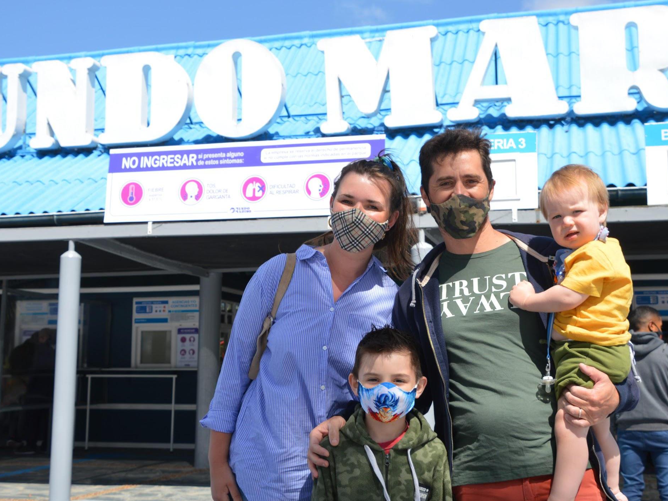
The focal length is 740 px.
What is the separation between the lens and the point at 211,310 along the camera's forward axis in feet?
35.0

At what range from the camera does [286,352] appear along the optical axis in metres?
2.62

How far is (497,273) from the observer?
98.2 inches

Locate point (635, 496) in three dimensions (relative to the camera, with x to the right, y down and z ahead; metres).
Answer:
(2.43, 1.99, 5.90)

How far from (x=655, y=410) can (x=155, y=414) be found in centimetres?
868

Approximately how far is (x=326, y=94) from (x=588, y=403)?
6.85 meters

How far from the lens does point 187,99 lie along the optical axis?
865 cm

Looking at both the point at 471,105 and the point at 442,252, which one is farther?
the point at 471,105

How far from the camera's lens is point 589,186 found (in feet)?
8.49

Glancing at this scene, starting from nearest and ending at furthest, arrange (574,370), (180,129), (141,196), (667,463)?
(574,370), (667,463), (141,196), (180,129)

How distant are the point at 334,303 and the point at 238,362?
16.7 inches

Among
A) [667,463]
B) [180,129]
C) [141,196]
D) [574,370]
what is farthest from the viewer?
[180,129]

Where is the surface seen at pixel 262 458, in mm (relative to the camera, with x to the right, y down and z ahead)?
(-250, 730, 2601)

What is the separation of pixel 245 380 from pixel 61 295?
5.28 metres

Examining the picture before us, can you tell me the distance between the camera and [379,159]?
2.85 m

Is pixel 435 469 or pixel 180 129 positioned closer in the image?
pixel 435 469

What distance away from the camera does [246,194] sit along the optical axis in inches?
272

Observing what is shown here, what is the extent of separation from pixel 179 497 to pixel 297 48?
662 cm

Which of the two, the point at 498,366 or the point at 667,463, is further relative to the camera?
the point at 667,463

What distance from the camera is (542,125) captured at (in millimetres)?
8006

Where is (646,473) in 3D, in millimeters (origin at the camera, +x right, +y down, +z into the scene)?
(4143, 2958, 9701)

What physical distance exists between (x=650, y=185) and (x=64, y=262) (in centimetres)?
556

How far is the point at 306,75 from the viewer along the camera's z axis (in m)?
10.4
